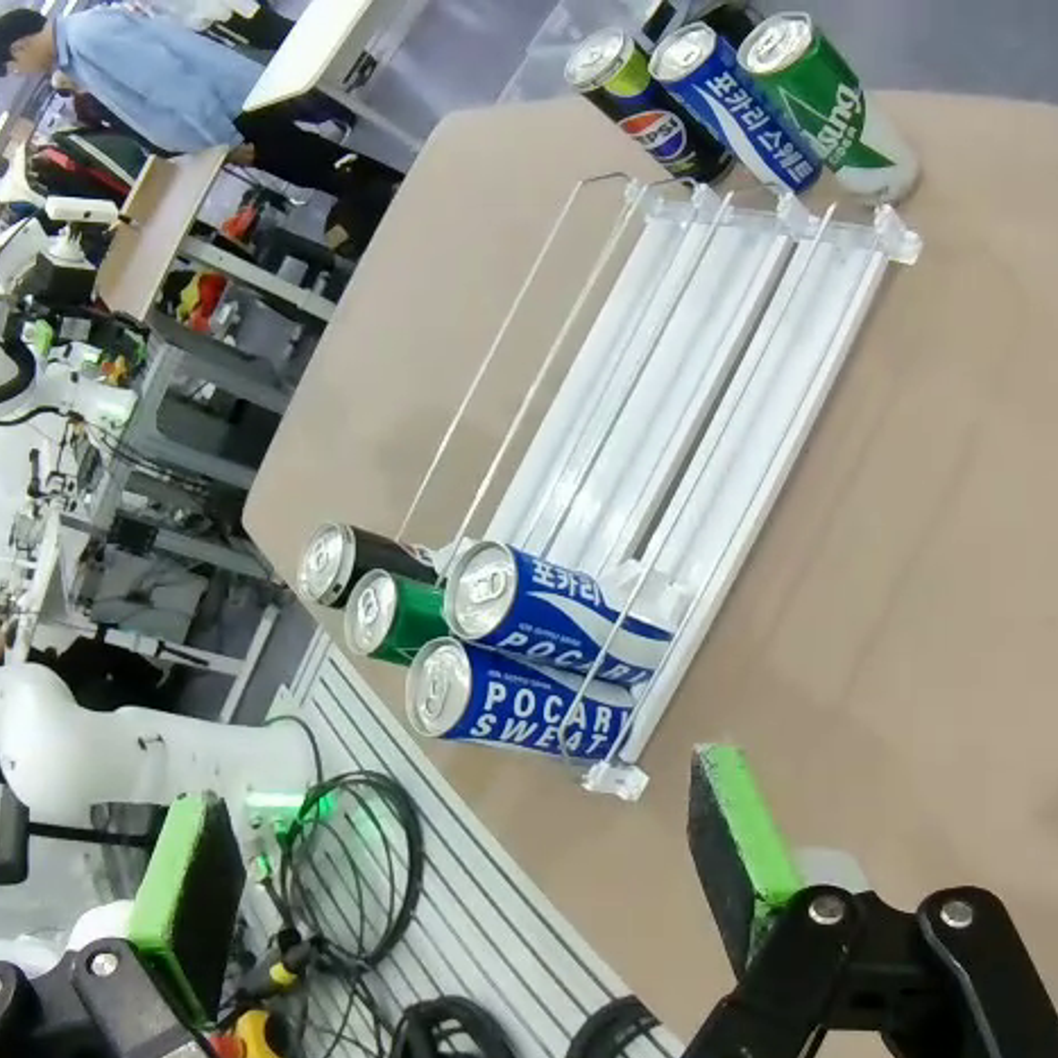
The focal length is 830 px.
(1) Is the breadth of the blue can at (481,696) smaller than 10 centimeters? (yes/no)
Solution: yes
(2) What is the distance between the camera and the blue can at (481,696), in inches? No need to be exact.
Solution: Approximately 16 inches.
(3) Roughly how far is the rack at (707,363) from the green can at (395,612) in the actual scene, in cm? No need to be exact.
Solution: Looks like 25 centimeters.
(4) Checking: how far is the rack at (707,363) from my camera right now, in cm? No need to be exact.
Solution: 52 centimeters.
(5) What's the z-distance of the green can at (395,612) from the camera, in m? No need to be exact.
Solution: Looks like 0.46 meters.
